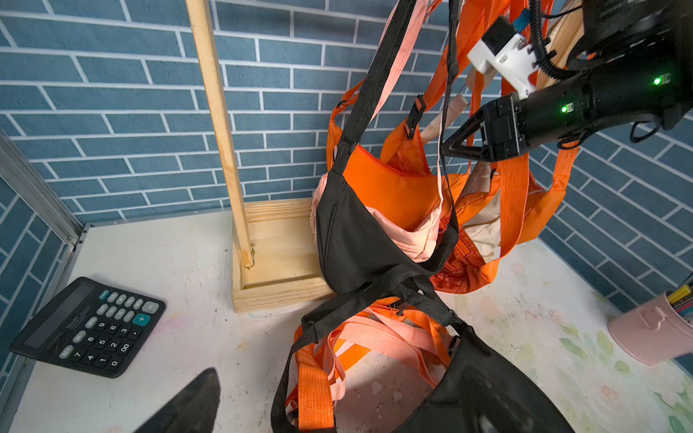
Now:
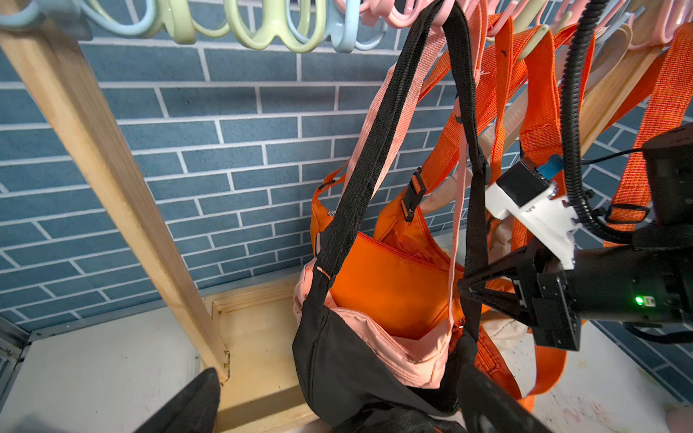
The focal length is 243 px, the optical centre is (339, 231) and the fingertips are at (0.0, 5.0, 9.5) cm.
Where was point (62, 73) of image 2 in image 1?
out of view
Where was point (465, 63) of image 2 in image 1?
out of view
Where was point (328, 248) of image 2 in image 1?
[349, 126]
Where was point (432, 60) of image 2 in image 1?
out of view
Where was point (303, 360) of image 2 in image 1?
[323, 222]
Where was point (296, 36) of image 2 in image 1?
out of view
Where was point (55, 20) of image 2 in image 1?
out of view
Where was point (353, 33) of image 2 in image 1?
out of view
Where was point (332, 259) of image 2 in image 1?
[351, 134]
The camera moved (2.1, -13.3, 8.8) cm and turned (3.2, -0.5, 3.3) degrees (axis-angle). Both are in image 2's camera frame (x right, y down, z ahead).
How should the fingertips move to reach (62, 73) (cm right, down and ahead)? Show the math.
In image 1: out of view, so can't triangulate
Depth by eye ~ 14.2 cm
Right of the camera ~ -16.1 cm
Down from the camera ~ -8.7 cm
Offset = (right, down, depth) - fingertips = (-16.1, -8.7, 14.2) - (0.0, 5.0, 9.5) = (-16.1, -13.7, 4.7) cm
Is that point where the fingertips would close? no
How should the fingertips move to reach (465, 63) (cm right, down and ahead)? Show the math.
In image 1: out of view, so can't triangulate
Depth by eye ~ 17.8 cm
Right of the camera ~ 9.3 cm
Down from the camera ~ -11.6 cm
Offset = (right, down, depth) - fingertips = (9.3, -11.6, 17.8) - (0.0, 5.0, 9.5) = (9.3, -16.6, 8.3) cm
Is that point where the fingertips would close? no
